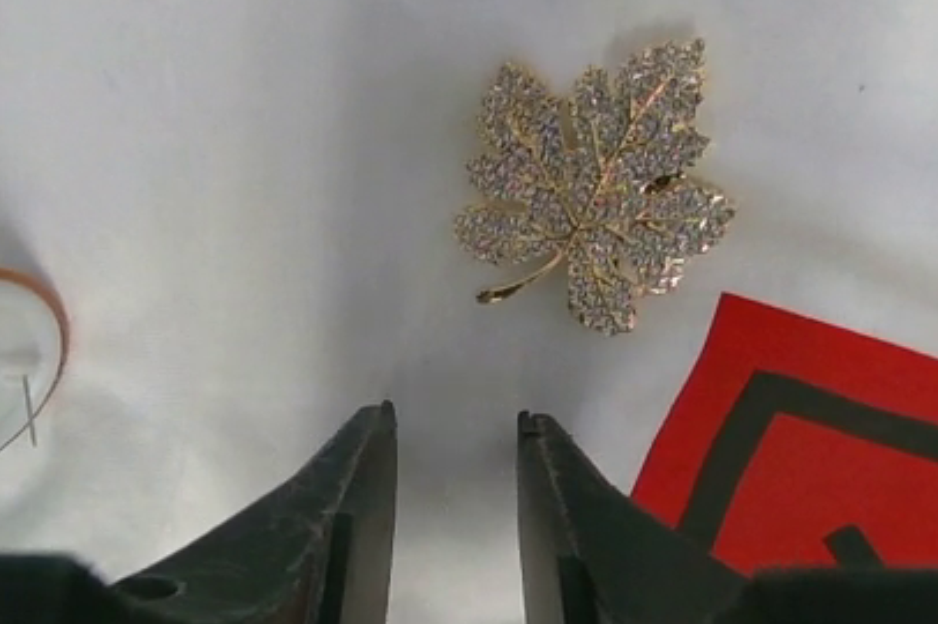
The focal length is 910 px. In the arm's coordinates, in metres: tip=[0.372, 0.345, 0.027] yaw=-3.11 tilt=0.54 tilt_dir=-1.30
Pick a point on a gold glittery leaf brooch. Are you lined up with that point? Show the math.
Gold glittery leaf brooch: pixel (583, 176)
Spot straight below the gripper: (453, 435)
Error right in the image ≈ 0.019 m
Error up in the image ≈ 0.044 m
Image right, in the arm's axes = (cos(yaw), sin(yaw)) = (cos(-3.11), sin(-3.11)) = (-1.000, -0.032)
Image up, in the arm's axes = (-sin(yaw), cos(yaw)) = (0.032, -1.000)
Move = error right × image right + error up × image up = 0.019 × (-1.000, -0.032) + 0.044 × (0.032, -1.000) = (-0.018, -0.045) m
Goal = tip + move = (0.372, 0.345) + (-0.018, -0.045) = (0.354, 0.300) m
Length of the move = √((-0.018)² + (-0.045)²) = 0.048 m
Lined up (within 0.02 m)? 0.048 ≥ 0.02, so no
